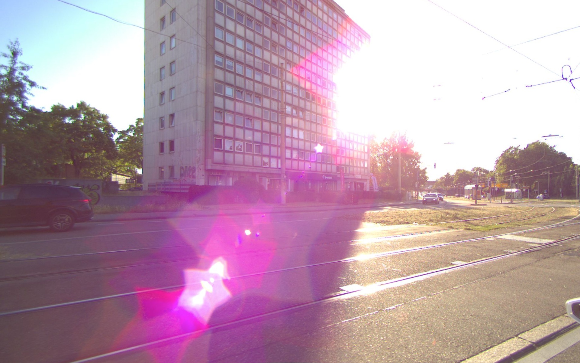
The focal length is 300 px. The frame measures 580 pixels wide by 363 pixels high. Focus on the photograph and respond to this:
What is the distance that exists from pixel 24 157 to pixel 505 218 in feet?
81.5

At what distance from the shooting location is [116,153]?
45534mm

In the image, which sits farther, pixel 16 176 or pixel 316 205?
pixel 316 205

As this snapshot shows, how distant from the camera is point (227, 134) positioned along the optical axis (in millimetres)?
33788

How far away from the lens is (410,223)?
485 inches

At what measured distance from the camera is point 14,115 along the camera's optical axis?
1481cm

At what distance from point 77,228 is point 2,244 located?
3.24 meters

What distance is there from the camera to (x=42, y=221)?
33.6 feet

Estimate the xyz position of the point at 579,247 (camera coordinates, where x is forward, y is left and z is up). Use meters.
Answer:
(7.76, -7.49, -1.59)

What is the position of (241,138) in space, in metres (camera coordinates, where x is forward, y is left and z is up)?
(35.28, 6.06, 5.07)

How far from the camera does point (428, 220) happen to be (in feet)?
44.3

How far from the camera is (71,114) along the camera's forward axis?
3694cm

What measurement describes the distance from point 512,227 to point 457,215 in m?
4.62

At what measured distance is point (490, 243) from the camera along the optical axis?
7.93 meters

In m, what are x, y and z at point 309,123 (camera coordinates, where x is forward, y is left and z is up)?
(45.44, -2.64, 8.79)

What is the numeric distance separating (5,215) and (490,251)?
46.8ft

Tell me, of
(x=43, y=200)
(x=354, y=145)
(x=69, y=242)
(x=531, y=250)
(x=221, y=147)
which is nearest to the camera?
(x=531, y=250)

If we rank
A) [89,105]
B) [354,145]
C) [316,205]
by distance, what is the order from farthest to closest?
[354,145] → [89,105] → [316,205]

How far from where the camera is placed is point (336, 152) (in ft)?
182

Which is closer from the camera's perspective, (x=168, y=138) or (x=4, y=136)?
(x=4, y=136)

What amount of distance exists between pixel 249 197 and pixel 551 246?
2102 cm

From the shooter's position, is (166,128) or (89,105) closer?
(166,128)

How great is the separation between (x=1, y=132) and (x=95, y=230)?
1086cm
